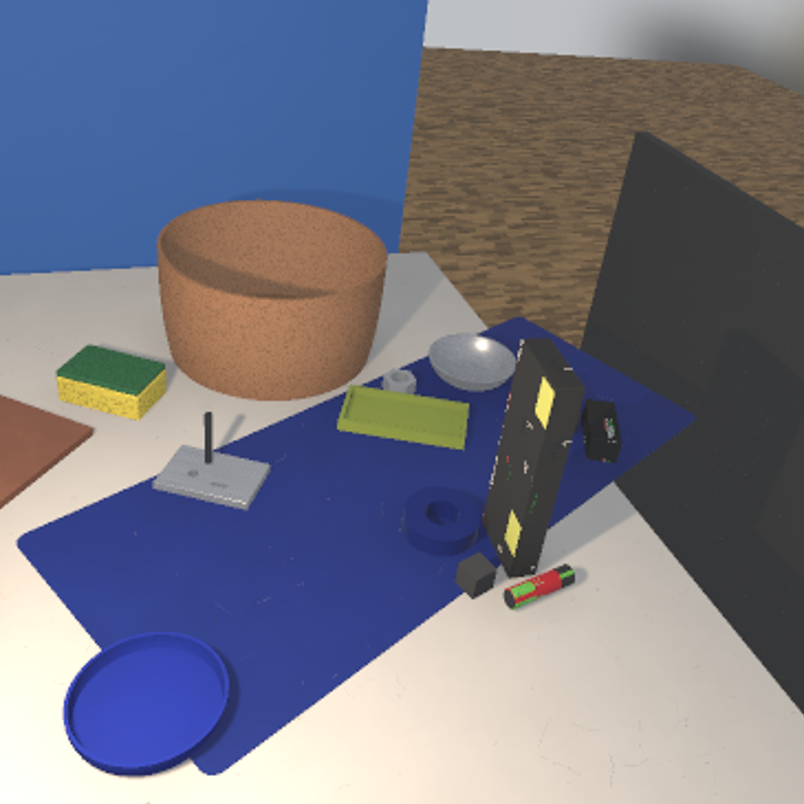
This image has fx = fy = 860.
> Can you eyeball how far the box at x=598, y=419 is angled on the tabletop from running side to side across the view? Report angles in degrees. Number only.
84
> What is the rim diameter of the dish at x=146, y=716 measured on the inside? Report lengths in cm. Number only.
10.0
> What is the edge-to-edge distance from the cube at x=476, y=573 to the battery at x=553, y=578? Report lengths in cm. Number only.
1.3
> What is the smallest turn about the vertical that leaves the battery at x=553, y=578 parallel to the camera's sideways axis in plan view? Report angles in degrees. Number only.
29
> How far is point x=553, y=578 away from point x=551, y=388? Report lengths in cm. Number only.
18.7
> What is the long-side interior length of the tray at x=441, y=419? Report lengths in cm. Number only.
12.3
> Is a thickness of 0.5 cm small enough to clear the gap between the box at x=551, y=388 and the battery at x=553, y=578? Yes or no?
yes
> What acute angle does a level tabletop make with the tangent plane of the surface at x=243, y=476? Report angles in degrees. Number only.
0
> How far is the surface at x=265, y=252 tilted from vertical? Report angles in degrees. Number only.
4
